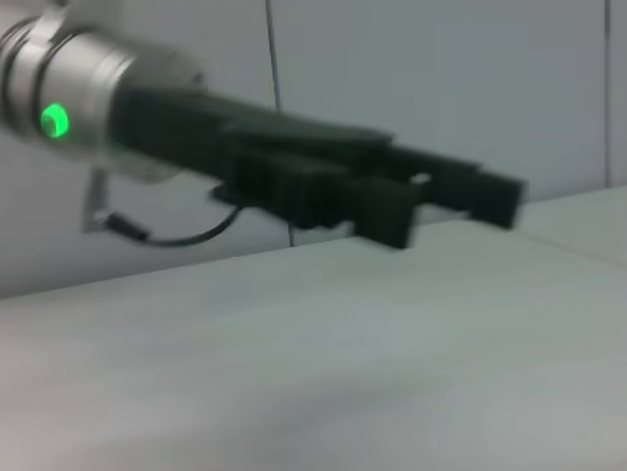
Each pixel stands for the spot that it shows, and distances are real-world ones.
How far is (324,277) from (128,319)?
16.4cm

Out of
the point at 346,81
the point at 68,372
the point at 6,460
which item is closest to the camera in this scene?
the point at 6,460

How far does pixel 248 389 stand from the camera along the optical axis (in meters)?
0.514

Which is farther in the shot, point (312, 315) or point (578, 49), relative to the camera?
point (578, 49)

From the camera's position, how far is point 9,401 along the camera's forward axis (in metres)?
0.545

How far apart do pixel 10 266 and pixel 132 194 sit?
0.119 metres

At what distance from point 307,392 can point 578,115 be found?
0.541m

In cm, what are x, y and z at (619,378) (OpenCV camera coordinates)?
(16.8, 7.9, 47.5)

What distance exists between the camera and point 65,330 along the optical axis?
2.176ft

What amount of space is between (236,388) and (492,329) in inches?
6.81

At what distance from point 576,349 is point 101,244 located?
1.464 feet

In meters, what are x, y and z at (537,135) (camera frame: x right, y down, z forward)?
(0.234, -0.104, 0.898)

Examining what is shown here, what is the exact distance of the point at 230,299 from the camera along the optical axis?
0.698 meters

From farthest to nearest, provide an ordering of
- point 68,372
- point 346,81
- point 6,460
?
1. point 346,81
2. point 68,372
3. point 6,460

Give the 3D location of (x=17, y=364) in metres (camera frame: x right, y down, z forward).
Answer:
(-0.199, 0.087, 0.606)

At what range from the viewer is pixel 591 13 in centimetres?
87.6

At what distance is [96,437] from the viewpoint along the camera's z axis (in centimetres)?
48.0

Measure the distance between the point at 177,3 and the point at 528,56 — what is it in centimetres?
35.5

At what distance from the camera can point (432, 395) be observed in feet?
1.564

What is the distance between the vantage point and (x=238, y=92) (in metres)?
0.790

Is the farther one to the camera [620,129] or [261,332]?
[620,129]

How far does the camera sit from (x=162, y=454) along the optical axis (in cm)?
44.5

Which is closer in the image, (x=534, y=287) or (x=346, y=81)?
(x=534, y=287)
